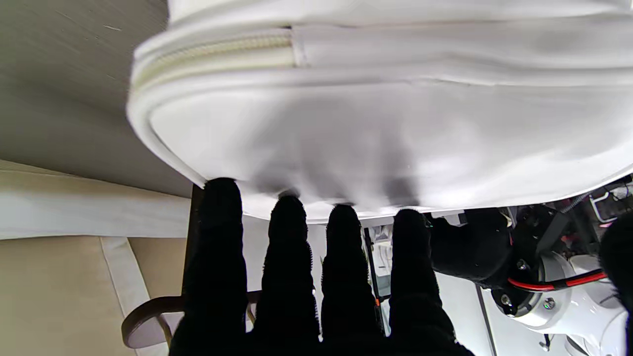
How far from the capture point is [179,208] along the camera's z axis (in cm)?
48.7

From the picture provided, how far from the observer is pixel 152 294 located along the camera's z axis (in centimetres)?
38.3

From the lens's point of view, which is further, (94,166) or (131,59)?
(94,166)

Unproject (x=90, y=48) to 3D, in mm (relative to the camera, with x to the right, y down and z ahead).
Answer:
(-149, -81, 170)

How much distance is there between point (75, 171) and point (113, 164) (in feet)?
0.188

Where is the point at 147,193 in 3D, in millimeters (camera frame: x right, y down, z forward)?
(-284, 29, 434)

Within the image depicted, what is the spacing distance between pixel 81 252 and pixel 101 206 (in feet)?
0.210

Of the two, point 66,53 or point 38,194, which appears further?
point 38,194

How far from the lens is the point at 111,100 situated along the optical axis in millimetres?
219

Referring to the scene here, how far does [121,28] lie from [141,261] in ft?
1.136

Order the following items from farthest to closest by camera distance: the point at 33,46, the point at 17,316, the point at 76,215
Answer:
the point at 76,215, the point at 17,316, the point at 33,46

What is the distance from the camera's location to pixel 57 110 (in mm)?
225

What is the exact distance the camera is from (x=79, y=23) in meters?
0.154

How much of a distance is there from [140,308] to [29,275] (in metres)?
0.189

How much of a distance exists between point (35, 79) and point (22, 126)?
9.0cm

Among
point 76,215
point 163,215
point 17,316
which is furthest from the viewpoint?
point 163,215

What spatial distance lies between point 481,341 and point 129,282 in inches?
117.21

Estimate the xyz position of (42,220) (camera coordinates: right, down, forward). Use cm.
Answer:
(-33.2, 5.3, 31.4)

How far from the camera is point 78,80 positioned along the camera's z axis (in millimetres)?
196

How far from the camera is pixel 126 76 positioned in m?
0.198

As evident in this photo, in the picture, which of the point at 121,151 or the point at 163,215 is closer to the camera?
the point at 121,151

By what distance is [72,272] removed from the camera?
0.322 m

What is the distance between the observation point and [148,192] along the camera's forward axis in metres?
0.436
